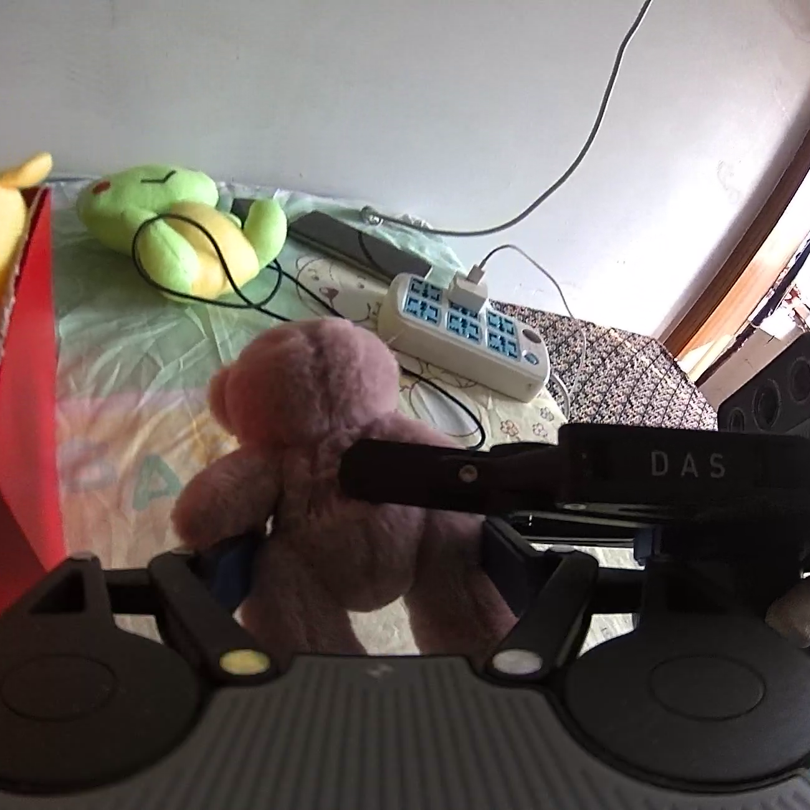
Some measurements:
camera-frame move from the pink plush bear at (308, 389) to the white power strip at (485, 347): 4.4 in right, 2.1 in up and 10.6 in forward
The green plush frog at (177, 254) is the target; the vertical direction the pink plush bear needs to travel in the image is up.
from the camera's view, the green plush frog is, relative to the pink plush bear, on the left.
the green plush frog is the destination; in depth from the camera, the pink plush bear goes farther
